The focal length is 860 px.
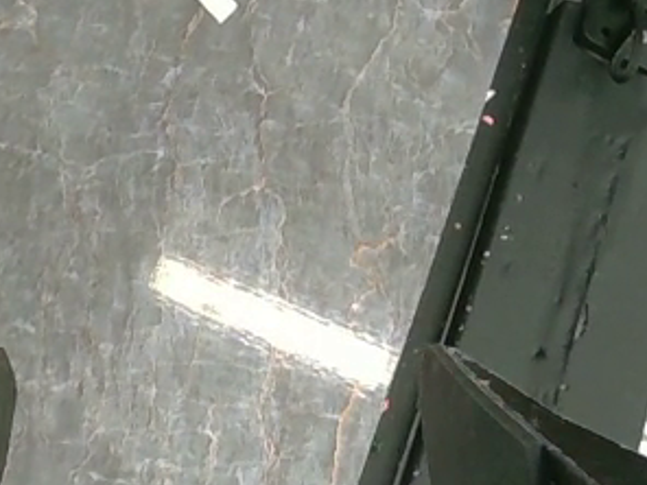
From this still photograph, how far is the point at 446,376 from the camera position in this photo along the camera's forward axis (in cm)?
13.5

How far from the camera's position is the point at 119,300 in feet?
1.33

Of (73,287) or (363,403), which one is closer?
(73,287)

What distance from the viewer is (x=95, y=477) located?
38.4 cm

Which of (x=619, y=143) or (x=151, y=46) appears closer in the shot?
(x=151, y=46)

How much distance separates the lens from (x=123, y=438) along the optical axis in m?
0.39

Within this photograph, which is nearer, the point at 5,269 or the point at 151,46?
the point at 5,269

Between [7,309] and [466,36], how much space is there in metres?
0.30

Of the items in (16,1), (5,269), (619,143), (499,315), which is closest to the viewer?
(5,269)

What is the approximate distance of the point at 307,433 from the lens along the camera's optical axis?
421mm

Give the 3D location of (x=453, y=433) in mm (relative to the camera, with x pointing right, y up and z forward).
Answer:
(19, -29, 130)

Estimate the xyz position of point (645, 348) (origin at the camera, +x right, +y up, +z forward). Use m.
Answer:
(0.174, -0.058, 0.488)

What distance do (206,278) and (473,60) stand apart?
20.2 cm

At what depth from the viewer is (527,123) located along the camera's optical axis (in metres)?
0.50

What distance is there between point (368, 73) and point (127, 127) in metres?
0.14

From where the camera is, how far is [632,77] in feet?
1.72

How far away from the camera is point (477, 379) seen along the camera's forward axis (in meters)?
0.12

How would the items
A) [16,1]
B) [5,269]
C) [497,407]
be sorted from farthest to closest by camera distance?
1. [16,1]
2. [5,269]
3. [497,407]

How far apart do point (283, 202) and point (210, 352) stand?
87 millimetres

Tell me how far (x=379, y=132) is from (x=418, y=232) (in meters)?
0.06

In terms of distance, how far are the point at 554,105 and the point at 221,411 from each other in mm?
260

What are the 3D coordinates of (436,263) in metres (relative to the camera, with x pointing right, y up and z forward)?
(0.059, -0.011, 0.471)

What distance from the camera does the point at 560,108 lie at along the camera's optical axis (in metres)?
0.51
